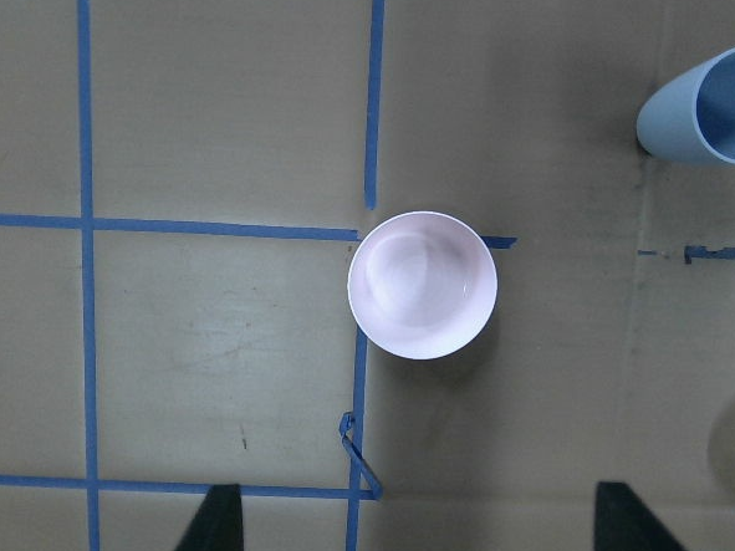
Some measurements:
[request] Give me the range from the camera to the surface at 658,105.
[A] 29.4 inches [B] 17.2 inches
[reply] B
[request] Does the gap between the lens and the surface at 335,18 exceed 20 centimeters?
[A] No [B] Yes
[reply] B
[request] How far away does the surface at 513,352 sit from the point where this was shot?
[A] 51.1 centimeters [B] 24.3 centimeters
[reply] A
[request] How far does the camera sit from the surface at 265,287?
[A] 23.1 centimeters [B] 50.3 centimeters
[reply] B
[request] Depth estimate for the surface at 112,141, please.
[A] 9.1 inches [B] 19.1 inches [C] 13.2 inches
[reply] B
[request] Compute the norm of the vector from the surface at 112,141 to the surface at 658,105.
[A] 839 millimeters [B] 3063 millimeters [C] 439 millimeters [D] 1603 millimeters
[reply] C
